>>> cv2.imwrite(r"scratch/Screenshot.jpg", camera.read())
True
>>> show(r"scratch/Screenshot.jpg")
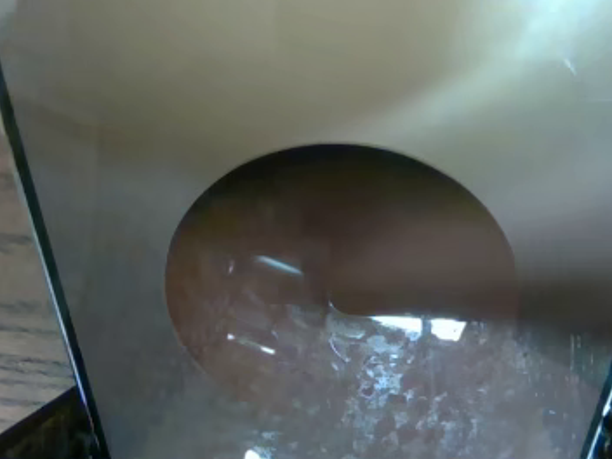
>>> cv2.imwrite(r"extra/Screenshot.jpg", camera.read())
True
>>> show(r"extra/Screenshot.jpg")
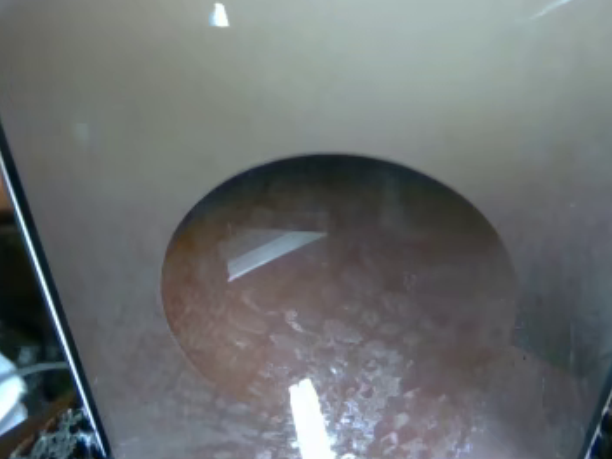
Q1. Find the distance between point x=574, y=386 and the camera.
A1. around 74 millimetres

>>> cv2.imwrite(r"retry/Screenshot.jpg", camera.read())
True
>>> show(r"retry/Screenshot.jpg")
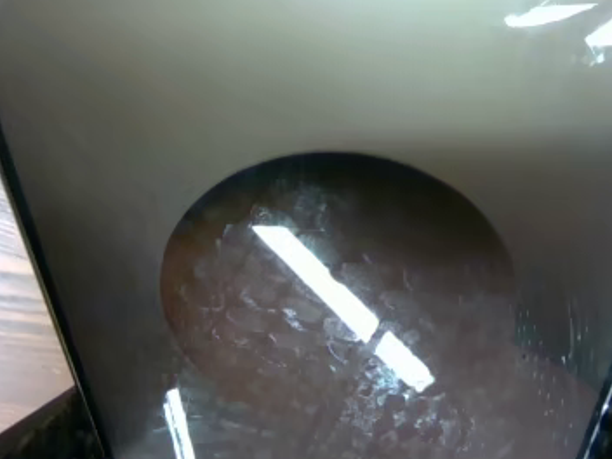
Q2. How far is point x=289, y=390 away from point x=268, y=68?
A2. around 45 millimetres

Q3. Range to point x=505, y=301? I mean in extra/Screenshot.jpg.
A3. around 68 millimetres

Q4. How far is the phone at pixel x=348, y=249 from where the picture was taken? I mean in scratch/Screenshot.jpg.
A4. around 72 millimetres

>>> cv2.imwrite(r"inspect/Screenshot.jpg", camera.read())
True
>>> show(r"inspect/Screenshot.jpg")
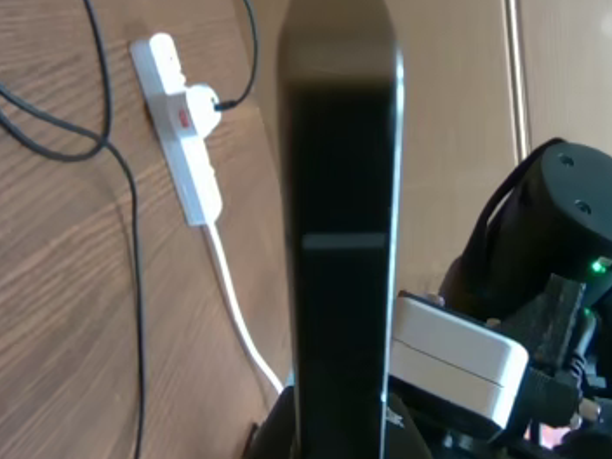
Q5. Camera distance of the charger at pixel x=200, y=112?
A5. around 586 millimetres

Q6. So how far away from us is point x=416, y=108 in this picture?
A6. around 955 millimetres

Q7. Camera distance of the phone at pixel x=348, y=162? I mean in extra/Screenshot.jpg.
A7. around 61 millimetres

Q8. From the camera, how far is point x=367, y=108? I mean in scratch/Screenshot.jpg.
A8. around 64 millimetres

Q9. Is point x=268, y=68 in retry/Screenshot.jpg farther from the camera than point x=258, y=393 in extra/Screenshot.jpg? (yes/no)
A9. no

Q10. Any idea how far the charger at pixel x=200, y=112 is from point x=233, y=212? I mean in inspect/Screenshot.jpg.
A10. around 228 millimetres

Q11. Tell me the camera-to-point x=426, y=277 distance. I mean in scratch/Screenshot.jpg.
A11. around 74 millimetres

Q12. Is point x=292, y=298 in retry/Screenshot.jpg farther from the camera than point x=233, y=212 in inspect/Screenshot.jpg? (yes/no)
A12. no

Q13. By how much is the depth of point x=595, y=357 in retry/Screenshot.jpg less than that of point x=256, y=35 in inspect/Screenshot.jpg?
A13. 896 millimetres

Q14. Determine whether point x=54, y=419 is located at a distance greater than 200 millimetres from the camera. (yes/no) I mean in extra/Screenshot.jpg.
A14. no

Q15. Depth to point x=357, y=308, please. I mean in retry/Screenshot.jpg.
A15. around 72 millimetres

